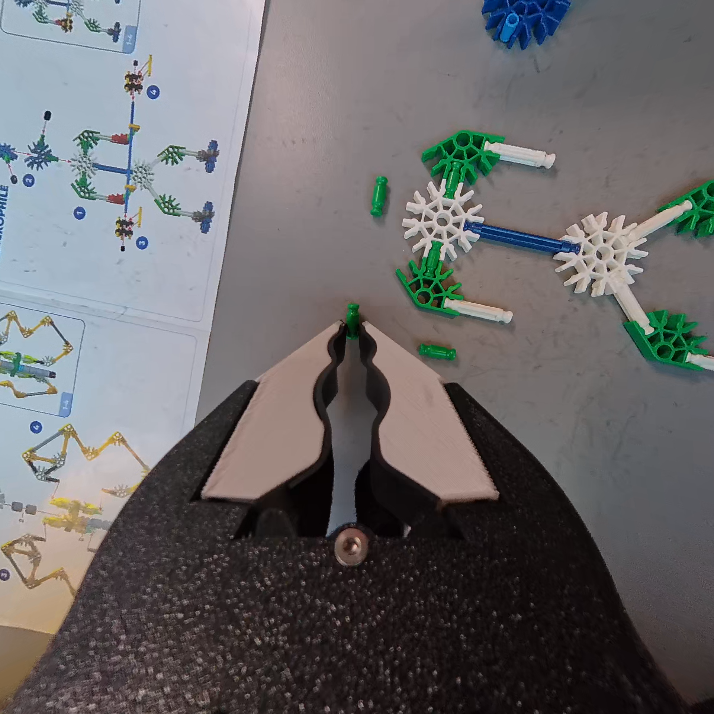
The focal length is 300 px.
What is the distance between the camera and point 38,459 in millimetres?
168

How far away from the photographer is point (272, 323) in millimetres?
159

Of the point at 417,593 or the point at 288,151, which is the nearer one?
the point at 417,593

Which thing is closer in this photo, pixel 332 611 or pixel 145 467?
pixel 332 611

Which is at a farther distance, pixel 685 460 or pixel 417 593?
pixel 685 460

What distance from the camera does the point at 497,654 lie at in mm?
41

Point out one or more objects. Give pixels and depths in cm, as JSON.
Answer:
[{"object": "grey table", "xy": [595, 454], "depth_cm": 15.0}, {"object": "short green rod", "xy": [352, 321], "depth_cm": 14.8}]

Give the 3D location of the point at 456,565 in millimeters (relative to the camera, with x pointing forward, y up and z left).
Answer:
(50, -35, -17)

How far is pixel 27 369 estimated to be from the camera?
0.544 ft

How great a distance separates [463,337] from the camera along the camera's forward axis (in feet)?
0.501

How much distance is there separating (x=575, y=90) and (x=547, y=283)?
91 mm

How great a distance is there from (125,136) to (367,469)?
21.7cm

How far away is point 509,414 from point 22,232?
27.8cm

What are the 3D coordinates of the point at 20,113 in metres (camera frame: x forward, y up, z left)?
(0.160, 0.130, 0.180)

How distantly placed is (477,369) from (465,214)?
0.076 metres

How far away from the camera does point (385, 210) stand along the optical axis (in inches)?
5.98

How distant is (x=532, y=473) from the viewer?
6.9 cm

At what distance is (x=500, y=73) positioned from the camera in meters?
0.145
